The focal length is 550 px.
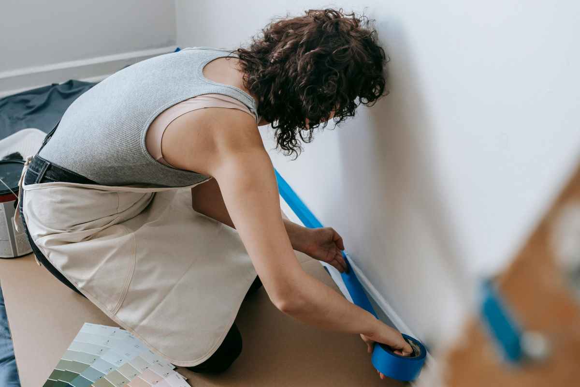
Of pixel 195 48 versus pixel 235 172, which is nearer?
pixel 235 172

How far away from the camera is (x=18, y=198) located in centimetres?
167

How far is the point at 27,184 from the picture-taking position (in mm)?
1476

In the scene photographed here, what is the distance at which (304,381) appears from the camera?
5.03 feet

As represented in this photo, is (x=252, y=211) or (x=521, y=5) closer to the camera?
(x=521, y=5)

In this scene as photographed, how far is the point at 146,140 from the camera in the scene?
3.98 feet

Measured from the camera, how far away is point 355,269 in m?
1.78

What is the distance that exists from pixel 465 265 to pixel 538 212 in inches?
12.0

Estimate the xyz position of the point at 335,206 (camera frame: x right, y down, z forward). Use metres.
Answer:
(0.15, 0.04, 1.81)

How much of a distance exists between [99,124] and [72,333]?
69 centimetres

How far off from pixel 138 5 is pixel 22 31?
0.55 m

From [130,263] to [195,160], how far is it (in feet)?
1.41

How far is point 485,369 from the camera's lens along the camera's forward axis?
0.24 m

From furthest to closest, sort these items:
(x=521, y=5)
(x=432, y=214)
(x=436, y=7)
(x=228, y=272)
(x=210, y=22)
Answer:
(x=210, y=22) → (x=228, y=272) → (x=432, y=214) → (x=436, y=7) → (x=521, y=5)

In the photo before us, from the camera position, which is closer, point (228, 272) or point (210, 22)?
point (228, 272)

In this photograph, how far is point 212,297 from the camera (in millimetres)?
1503

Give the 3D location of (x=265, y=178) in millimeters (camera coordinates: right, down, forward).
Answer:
(-51, -30, 1135)

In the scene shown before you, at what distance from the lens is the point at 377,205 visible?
1562 mm

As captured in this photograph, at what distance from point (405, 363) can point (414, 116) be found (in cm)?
61

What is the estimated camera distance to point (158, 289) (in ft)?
4.75

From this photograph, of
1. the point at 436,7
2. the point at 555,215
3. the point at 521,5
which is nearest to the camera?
the point at 555,215

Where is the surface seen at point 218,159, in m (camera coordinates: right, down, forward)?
(-0.15, -0.07, 1.14)

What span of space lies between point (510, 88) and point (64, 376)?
1305mm
